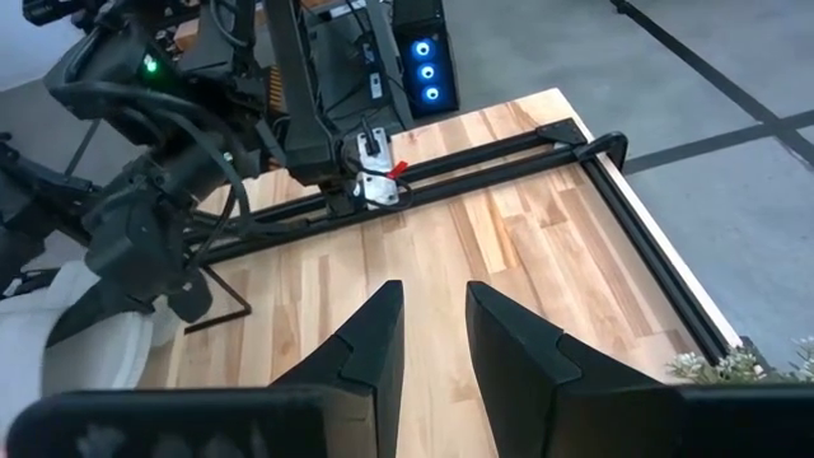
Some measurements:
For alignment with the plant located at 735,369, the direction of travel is right.
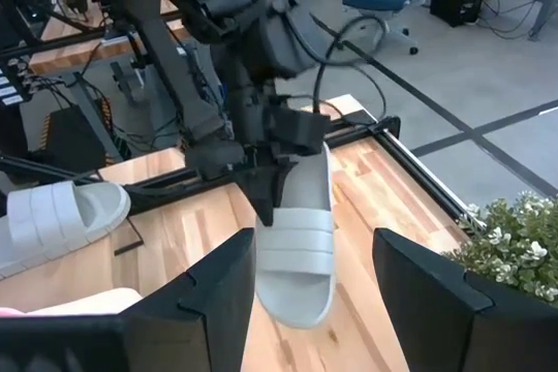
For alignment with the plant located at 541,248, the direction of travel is right.
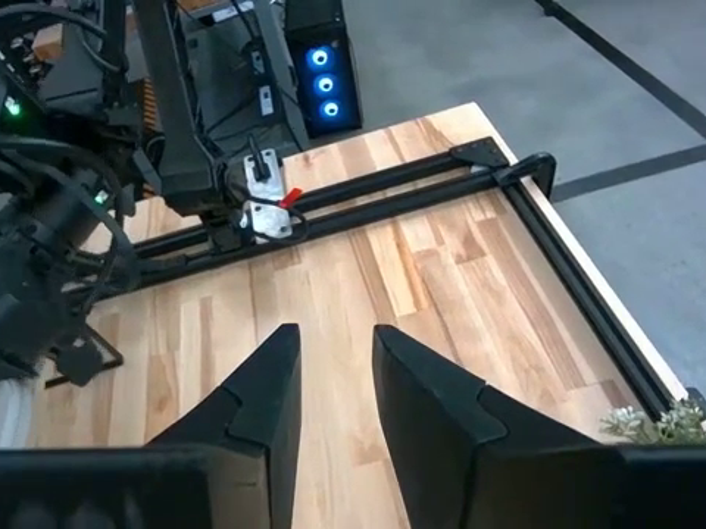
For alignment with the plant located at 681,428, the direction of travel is right.
